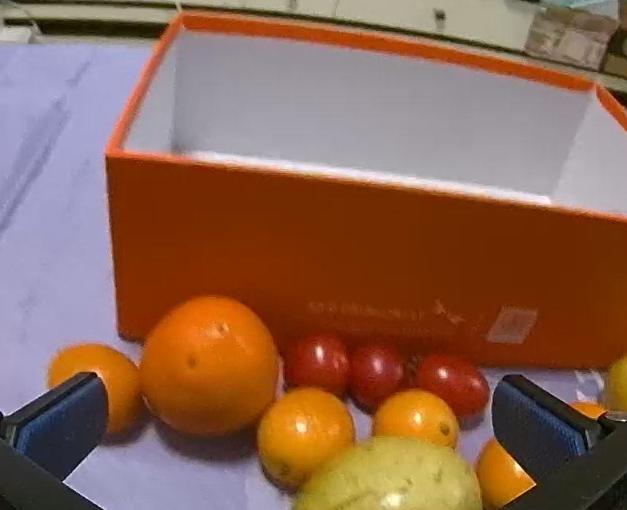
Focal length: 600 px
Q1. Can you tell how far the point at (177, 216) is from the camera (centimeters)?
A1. Approximately 22.8 cm.

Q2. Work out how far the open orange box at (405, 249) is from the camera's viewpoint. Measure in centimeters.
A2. 24.4 cm from the camera.

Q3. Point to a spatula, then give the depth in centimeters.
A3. I'd need a view that shows the spatula, and this one doesn't.

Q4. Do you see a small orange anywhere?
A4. Yes

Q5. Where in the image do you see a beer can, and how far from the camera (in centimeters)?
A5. I'd need a view that shows the beer can, and this one doesn't.

